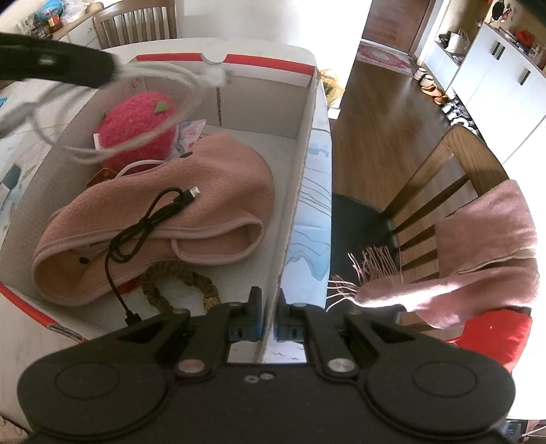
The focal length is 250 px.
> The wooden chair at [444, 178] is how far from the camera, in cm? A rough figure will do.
130 centimeters
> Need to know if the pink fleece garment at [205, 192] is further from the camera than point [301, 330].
yes
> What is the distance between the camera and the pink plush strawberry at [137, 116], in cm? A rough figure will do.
18 centimeters
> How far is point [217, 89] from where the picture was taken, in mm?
244 millimeters
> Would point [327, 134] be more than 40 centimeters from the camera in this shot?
no
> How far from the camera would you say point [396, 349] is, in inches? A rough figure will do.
2 inches
